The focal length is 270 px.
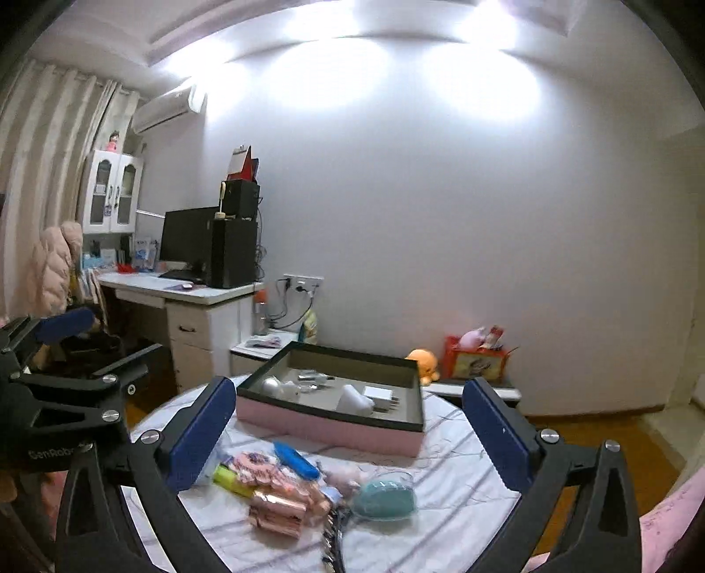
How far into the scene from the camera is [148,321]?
198.0 cm

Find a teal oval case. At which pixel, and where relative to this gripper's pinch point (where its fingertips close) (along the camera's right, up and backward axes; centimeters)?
(384, 498), offset (3.8, -16.5, -9.5)

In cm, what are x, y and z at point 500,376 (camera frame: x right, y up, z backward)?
(80.5, -38.9, -122.1)

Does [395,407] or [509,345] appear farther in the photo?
[509,345]

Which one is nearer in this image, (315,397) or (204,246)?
(315,397)

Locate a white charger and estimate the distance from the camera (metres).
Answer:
(380, 393), 0.464 metres

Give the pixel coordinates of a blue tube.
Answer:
[296,458]

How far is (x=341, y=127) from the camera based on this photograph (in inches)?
54.06

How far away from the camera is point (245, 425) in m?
0.37

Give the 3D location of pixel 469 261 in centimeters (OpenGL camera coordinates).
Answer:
(67.0, 22.2, -137.0)

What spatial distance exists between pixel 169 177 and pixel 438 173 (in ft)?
6.52

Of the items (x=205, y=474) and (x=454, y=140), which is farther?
(x=454, y=140)

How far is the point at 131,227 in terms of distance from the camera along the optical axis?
5.885 ft

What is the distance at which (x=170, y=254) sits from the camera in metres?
1.55

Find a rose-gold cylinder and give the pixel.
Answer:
[277,508]

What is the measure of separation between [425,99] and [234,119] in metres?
1.30

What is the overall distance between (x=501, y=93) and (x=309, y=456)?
2.00 m

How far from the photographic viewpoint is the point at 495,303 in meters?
1.38

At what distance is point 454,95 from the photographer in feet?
3.92

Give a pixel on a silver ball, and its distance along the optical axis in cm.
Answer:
(272, 385), 41.7 cm

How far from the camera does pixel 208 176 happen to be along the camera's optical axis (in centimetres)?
160.3

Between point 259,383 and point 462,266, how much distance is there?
127.3cm

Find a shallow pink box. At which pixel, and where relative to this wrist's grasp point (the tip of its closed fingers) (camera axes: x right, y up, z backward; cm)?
(325,430), offset (-3.0, -14.2, -22.0)
